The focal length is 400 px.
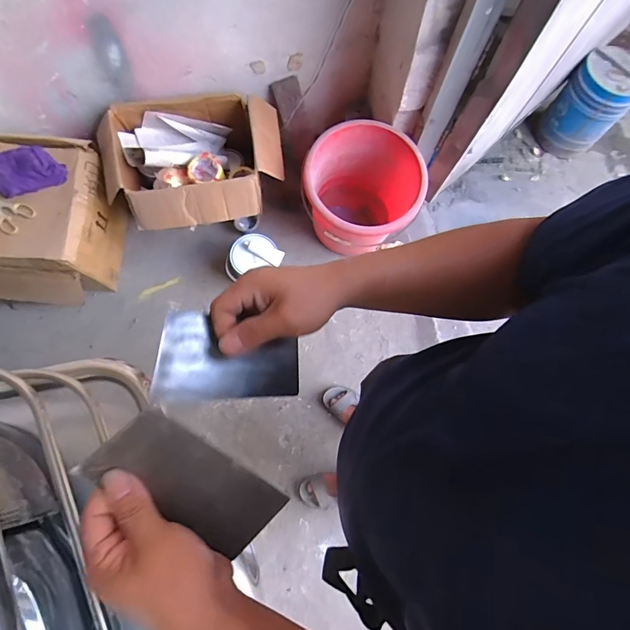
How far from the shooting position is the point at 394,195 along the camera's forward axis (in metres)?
1.540

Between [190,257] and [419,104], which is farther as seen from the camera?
[190,257]

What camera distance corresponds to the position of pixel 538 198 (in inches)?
72.32

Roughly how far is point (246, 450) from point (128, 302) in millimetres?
678

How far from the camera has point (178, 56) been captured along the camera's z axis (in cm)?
110.3

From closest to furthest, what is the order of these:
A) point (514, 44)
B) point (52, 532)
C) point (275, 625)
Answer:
1. point (275, 625)
2. point (52, 532)
3. point (514, 44)

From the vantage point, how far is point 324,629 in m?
1.179

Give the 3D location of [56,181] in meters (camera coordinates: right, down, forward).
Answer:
(-0.772, -0.398, 1.202)

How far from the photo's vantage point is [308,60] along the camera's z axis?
1285 millimetres

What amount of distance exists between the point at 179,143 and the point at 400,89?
732mm

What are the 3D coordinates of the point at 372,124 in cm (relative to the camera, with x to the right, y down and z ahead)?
(17.9, -59.7, 126.3)

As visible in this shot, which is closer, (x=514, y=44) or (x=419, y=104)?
(x=514, y=44)

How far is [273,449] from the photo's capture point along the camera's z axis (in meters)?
1.301

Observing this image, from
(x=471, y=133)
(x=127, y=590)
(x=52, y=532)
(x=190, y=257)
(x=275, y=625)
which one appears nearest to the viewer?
(x=127, y=590)

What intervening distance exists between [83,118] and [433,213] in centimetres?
128.2

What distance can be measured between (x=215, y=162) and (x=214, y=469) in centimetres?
114.5

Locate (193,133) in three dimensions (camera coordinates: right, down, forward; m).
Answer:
(-0.398, -0.596, 1.323)

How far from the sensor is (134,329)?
1.401 m

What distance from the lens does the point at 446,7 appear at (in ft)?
3.044

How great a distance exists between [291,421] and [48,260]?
867mm

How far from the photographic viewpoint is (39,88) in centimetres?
116.0

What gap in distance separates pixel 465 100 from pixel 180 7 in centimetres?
81.4
